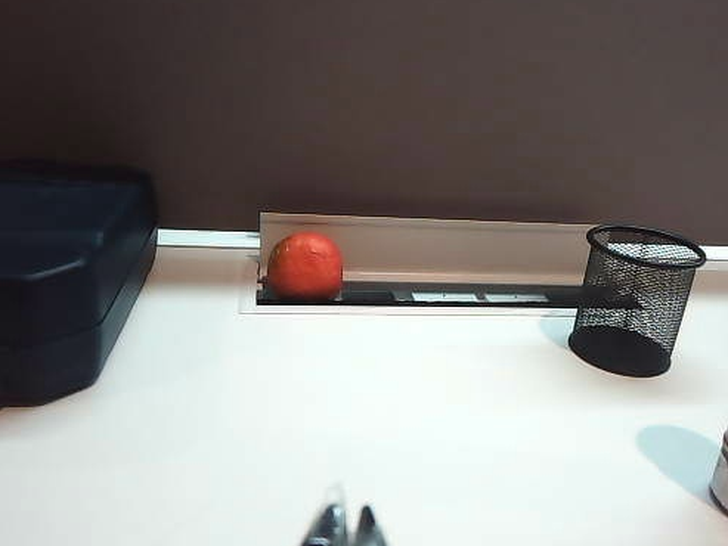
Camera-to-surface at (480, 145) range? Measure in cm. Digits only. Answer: 69.2
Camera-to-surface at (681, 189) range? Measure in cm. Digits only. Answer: 73.8
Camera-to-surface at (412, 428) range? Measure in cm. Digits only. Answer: 43.9
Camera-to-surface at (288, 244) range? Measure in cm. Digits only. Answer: 61.3
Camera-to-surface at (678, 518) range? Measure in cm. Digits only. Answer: 37.4
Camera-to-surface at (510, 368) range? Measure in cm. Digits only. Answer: 52.0
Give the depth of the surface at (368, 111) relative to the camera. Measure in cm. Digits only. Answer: 66.6
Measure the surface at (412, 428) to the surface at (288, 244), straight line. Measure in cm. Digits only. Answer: 23.8
